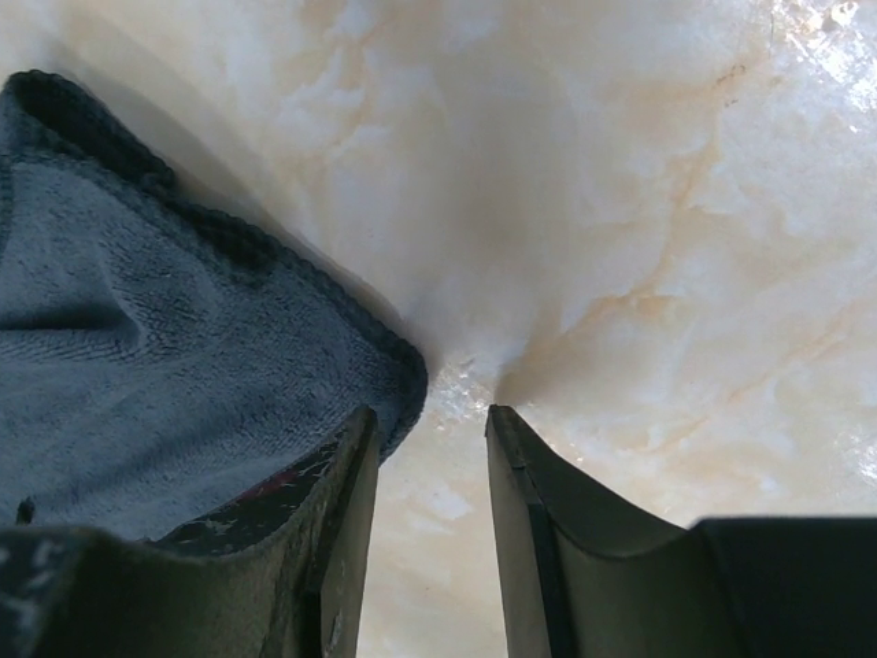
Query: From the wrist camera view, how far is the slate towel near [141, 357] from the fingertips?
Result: 8.0 cm.
